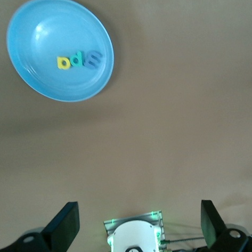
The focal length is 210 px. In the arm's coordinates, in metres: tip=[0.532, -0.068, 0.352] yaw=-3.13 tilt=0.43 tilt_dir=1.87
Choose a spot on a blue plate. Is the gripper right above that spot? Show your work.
Blue plate: at (41, 39)
Where the gripper would land: (128, 80)
Gap right in the picture ≈ -0.166 m
Gap up in the picture ≈ 0.096 m
Picture right, in the arm's axes = (cos(yaw), sin(yaw)) = (cos(-3.13), sin(-3.13)) = (-1.000, -0.012)
Picture up, in the arm's axes = (-sin(yaw), cos(yaw)) = (0.012, -1.000)
Move = gap right × picture right + gap up × picture up = -0.166 × (-1.000, -0.012) + 0.096 × (0.012, -1.000) = (0.167, -0.094) m
Target = tip + move = (0.532, -0.068) + (0.167, -0.094) = (0.699, -0.162) m
Distance to move = √(0.167² + (-0.094)²) = 0.192 m
Lined up (within 0.02 m)? 0.192 ≥ 0.02, so no
